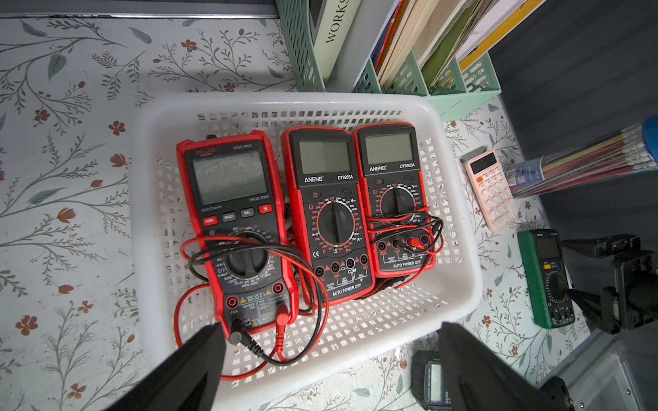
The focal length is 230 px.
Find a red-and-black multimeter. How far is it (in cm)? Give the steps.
Pixel: (318, 150)
Opposite edges: (293, 219), (362, 209)
Apparent size = √((362 − 293)² + (219 − 209)²) = 70 px
Real size ≈ 8.1 cm
Distance from the camera = focal length × real size / apparent size = 230 × 8.1 / 70 = 26.6 cm
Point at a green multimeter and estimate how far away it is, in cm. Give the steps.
Pixel: (540, 247)
Opposite edges: (527, 282), (566, 274)
Apparent size = √((566 − 527)² + (282 − 274)²) = 40 px
Real size ≈ 8.0 cm
Distance from the camera = focal length × real size / apparent size = 230 × 8.0 / 40 = 46.0 cm
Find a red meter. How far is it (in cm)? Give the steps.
Pixel: (389, 163)
Opposite edges: (384, 123), (406, 274)
Apparent size = √((406 − 384)² + (274 − 123)²) = 153 px
Real size ≈ 18.4 cm
Distance from the camera = focal length × real size / apparent size = 230 × 18.4 / 153 = 27.7 cm
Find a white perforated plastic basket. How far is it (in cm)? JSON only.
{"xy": [371, 324], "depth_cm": 26.1}
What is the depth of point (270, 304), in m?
0.211
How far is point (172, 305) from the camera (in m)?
0.196
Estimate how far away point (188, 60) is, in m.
0.325
